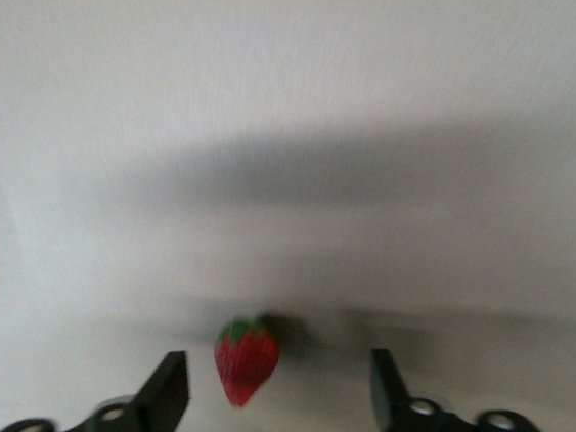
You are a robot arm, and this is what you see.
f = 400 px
**Question:** What is the depth value of the point at (x=109, y=120) in mm? Number only.
**Answer:** 220

**Question:** Is the point at (x=489, y=54) more in the foreground than the point at (x=289, y=352)?
**Answer:** Yes

**Question:** Checking: how far is the point at (x=421, y=182) from my camera right now in mm? Number only.
**Answer:** 147

**Question:** how much deeper in the frame is the point at (x=3, y=297) than the point at (x=458, y=302)
Measure in mm. Number only.
**Answer:** 193

**Question:** So how far away from us is the point at (x=389, y=82) in this picture in mm? Number only.
**Answer:** 144

